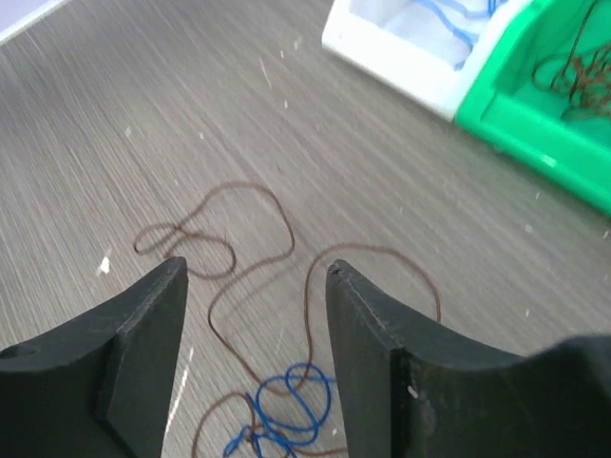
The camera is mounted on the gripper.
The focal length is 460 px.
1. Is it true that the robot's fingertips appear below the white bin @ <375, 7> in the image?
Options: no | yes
yes
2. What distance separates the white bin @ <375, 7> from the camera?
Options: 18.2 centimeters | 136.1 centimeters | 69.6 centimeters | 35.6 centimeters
35.6 centimeters
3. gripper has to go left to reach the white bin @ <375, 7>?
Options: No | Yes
No
